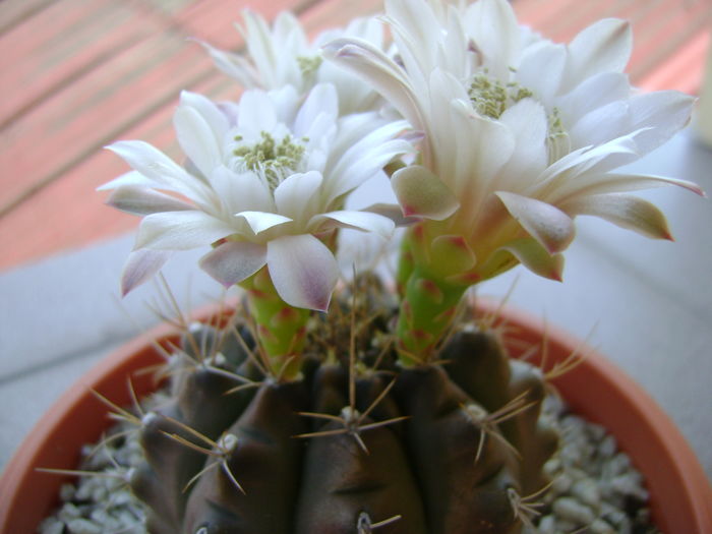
Question: Is the cactus at (342, 434) nearer the camera than the pebble at (573, 512), or is it the reverse?
A. the cactus
B. the pebble
Answer: A. the cactus

Question: Where along the depth axis is the white flower at (257, 188), counting from the camera?
A. 3.9 inches
B. 5.5 inches
Answer: B. 5.5 inches

Question: What's the camera's distance to the pointed petal at (616, 185)?
A. 13.5 inches
B. 8.7 inches
C. 5.5 inches
Answer: C. 5.5 inches

Question: How much distance separates the camera from the surface at (621, 344)?
A. 6.1 inches
B. 10.4 inches
Answer: B. 10.4 inches

